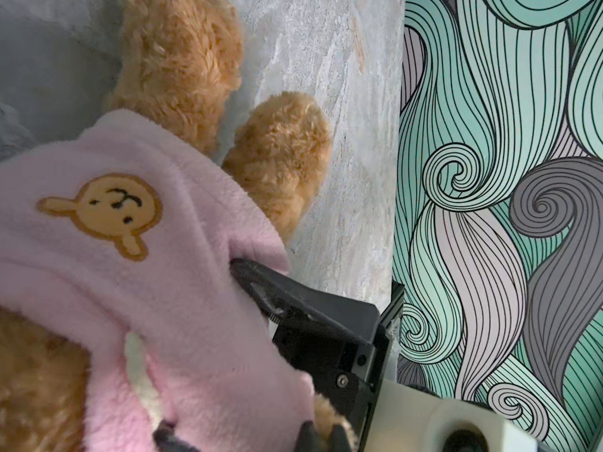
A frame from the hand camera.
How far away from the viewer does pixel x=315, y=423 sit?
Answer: 3.4 in
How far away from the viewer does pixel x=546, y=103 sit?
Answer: 19.0 in
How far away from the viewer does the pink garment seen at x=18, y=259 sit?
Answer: 3.8 in
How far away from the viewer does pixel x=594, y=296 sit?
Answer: 19.8 in
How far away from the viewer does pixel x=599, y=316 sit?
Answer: 19.9 in
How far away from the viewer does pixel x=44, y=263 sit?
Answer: 3.8 in
